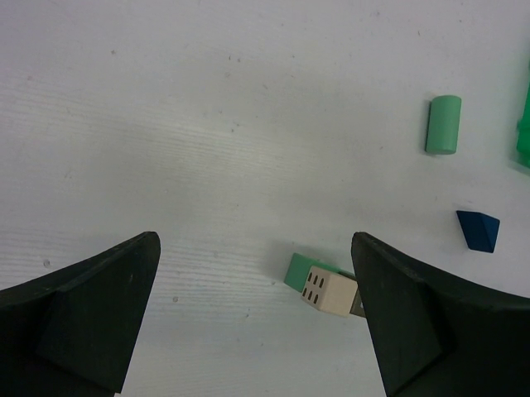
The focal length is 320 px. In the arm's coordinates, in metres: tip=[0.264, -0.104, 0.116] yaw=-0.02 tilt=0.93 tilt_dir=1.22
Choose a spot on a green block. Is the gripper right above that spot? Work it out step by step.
Green block: at (296, 275)
Spot straight below the gripper: (199, 234)
Offset right in the picture ~ 0.081 m
Offset up in the picture ~ -0.036 m
Picture right, in the arm's axes = (cos(yaw), sin(yaw)) = (cos(-0.02), sin(-0.02)) = (1.000, -0.020)
Picture up, in the arm's axes = (-sin(yaw), cos(yaw)) = (0.020, 1.000)
Move = offset right * picture right + offset up * picture up = 0.081 * (1.000, -0.020) + (-0.036) * (0.020, 1.000) = (0.080, -0.038) m
New position = tip + move = (0.264, -0.104) + (0.080, -0.038) = (0.344, -0.142) m
Distance to move = sqrt(0.080**2 + (-0.038)**2) = 0.089 m
Lined up (within 0.02 m)? 0.089 >= 0.02, so no
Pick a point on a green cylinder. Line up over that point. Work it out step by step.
Green cylinder: at (444, 119)
Spot straight below the gripper: (199, 234)
Offset right in the picture ~ 0.257 m
Offset up in the picture ~ 0.116 m
Picture right, in the arm's axes = (cos(yaw), sin(yaw)) = (cos(-0.02), sin(-0.02)) = (1.000, -0.020)
Picture up, in the arm's axes = (-sin(yaw), cos(yaw)) = (0.020, 1.000)
Move = offset right * picture right + offset up * picture up = 0.257 * (1.000, -0.020) + 0.116 * (0.020, 1.000) = (0.259, 0.111) m
New position = tip + move = (0.264, -0.104) + (0.259, 0.111) = (0.523, 0.007) m
Distance to move = sqrt(0.259**2 + 0.111**2) = 0.282 m
Lined up before the move (within 0.02 m)? 0.282 >= 0.02, so no
